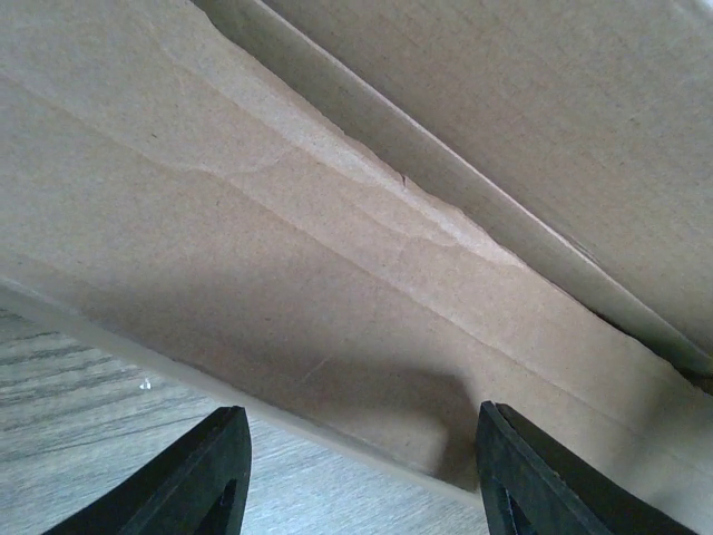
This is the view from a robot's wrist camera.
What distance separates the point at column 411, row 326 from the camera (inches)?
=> about 3.8 inches
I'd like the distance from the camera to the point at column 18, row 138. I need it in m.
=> about 0.076 meters
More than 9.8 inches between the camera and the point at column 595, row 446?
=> no
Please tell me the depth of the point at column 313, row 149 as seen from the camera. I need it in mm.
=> about 96 millimeters
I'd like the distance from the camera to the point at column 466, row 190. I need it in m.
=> about 0.118 meters
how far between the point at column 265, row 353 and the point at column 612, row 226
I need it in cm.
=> about 9.5 centimeters
